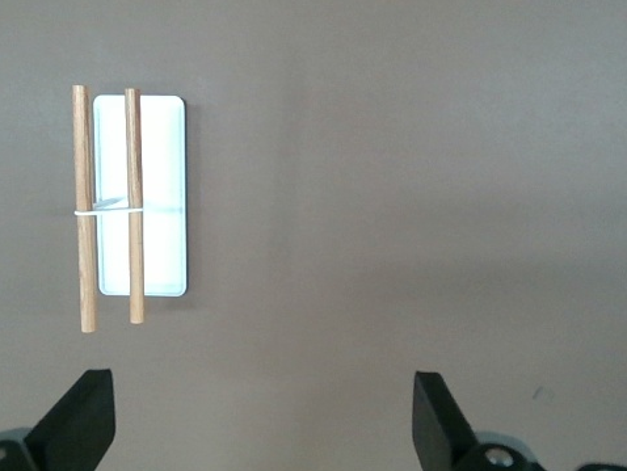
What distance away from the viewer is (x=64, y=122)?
584 millimetres

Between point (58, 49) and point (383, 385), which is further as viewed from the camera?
point (383, 385)

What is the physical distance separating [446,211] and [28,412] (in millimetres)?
584

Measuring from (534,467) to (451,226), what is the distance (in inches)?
20.74

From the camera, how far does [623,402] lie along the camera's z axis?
0.67 metres

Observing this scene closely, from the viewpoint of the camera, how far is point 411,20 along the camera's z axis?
0.58 metres

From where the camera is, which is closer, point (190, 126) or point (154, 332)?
point (190, 126)

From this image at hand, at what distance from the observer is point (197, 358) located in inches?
25.16

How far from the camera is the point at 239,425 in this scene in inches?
25.81

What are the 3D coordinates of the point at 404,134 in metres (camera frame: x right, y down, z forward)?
(0.108, -0.120, 0.603)

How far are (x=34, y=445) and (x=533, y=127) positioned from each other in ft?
2.02

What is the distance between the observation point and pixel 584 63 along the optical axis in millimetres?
598

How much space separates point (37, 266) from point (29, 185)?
100mm

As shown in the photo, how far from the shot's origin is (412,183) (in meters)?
0.61

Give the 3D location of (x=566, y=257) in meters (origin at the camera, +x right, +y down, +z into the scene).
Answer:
(0.310, 0.027, 0.636)

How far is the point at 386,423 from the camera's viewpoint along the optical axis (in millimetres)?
663

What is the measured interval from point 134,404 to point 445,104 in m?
0.54

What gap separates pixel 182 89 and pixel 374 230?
282 mm

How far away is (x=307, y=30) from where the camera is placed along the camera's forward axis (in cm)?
57.8

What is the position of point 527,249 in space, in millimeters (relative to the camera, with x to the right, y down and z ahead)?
(262, 17, 633)

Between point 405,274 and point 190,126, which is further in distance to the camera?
point 405,274
